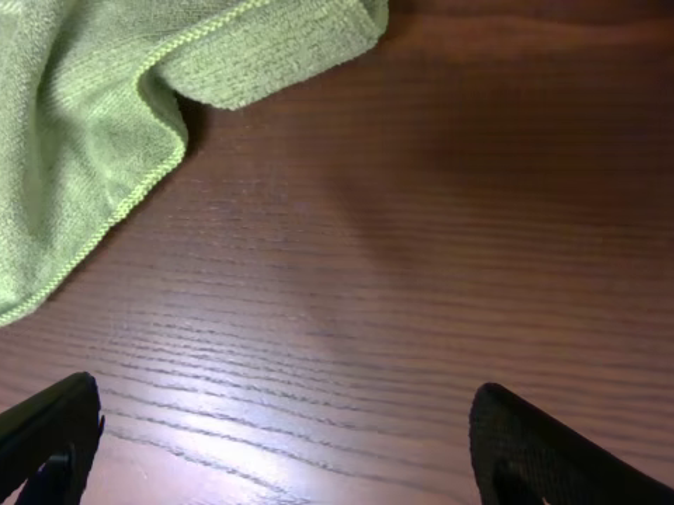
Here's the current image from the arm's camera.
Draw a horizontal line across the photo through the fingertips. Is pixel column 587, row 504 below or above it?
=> Below.
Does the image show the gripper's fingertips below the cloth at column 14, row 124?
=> Yes.
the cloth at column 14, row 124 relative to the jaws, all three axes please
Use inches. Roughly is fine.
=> 4 inches to the left, 2 inches up and 4 inches forward.
